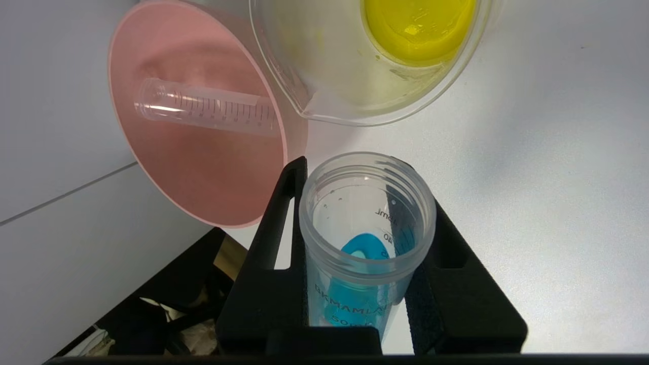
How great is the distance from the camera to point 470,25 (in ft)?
0.566

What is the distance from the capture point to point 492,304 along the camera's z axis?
0.227 feet

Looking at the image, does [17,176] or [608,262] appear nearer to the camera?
[608,262]

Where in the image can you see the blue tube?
(366, 239)

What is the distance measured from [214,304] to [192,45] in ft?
2.823

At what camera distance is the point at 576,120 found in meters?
0.176

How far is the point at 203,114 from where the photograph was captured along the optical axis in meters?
0.236

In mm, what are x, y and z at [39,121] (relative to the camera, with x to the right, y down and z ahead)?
(-234, -49, 269)

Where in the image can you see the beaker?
[375, 61]

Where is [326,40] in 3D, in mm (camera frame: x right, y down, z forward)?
(4, -94, 218)

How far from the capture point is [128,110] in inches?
9.40

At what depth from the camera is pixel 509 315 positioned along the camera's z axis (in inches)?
2.64

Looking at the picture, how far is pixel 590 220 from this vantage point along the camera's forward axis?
0.641ft

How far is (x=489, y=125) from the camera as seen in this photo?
0.649 ft

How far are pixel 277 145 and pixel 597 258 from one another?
0.230m

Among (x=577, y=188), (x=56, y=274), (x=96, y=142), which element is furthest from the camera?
(x=56, y=274)

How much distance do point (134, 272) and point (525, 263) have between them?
623 mm

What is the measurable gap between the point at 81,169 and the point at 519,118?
1.299ft

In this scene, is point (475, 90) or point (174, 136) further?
point (174, 136)
